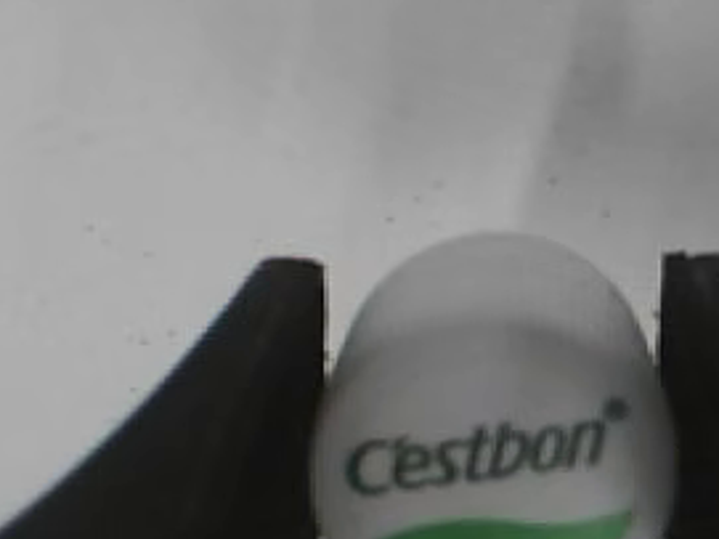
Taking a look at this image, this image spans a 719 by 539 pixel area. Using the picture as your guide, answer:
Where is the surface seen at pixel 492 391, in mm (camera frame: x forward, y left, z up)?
(106, -11, -10)

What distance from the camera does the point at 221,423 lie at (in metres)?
0.092

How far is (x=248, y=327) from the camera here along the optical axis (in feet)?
0.345

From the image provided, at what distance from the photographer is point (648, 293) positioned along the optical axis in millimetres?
130

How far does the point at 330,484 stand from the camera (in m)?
0.110

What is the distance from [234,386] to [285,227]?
3.9cm

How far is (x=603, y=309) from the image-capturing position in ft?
0.362

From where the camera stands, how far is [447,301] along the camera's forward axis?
0.110 m

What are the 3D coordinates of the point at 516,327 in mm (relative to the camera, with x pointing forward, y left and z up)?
(106, -13, -5)

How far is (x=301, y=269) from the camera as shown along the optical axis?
0.385 feet

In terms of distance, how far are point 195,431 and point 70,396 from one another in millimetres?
58

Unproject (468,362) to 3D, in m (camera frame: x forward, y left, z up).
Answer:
(0.106, -0.009, -0.007)

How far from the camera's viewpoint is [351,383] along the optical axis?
11.0cm

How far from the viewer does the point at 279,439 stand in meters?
0.101
